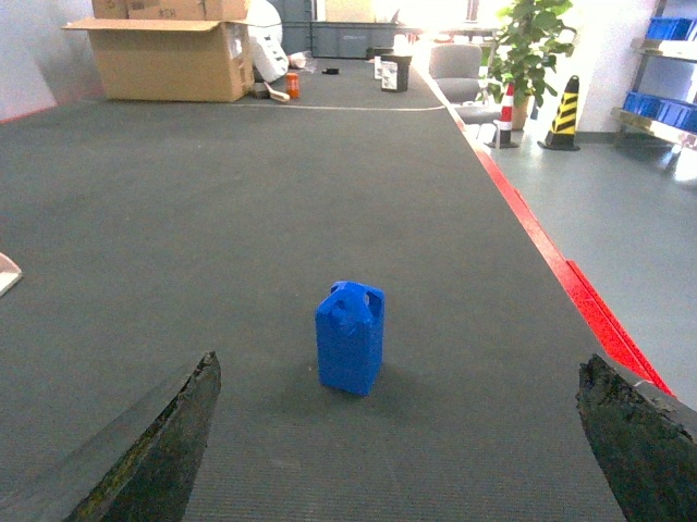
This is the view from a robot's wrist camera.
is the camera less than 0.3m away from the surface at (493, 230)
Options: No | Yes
No
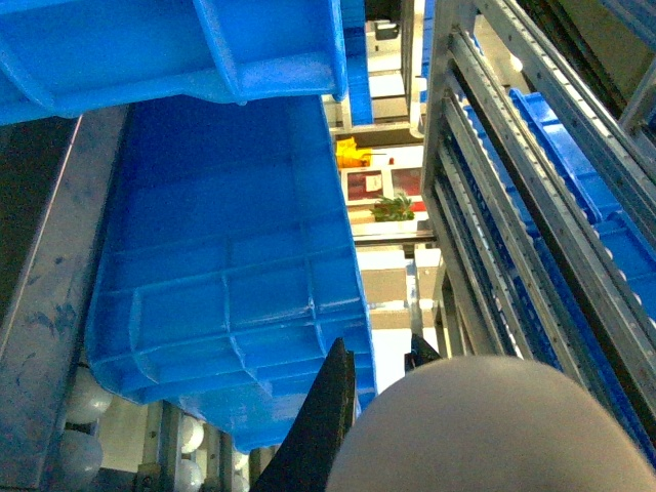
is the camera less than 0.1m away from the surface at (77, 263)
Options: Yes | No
No
